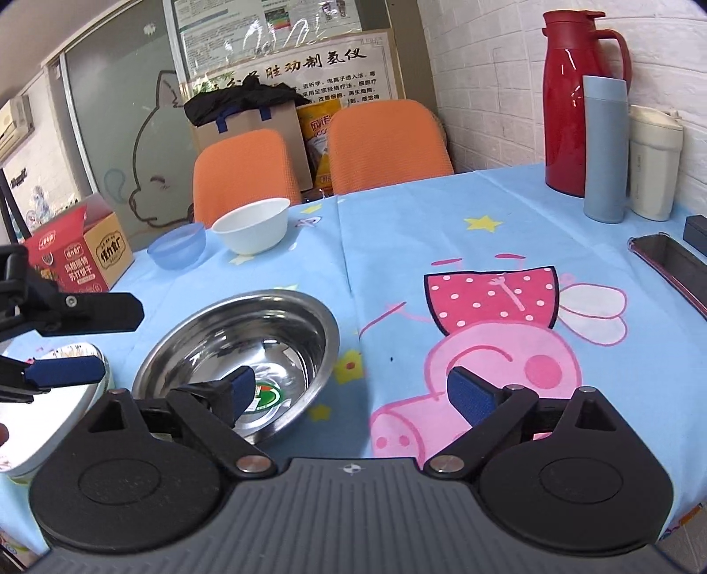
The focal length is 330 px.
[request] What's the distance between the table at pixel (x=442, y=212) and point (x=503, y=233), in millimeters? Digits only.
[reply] 101
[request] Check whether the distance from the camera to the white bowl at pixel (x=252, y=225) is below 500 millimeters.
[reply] Yep.
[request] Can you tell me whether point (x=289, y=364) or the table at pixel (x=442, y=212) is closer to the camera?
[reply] point (x=289, y=364)
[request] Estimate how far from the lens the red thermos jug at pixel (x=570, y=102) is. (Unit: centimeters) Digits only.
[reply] 34.3
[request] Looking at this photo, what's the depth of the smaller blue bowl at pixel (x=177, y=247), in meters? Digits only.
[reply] 0.410
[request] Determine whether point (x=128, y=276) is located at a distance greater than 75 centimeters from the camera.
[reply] Nope.
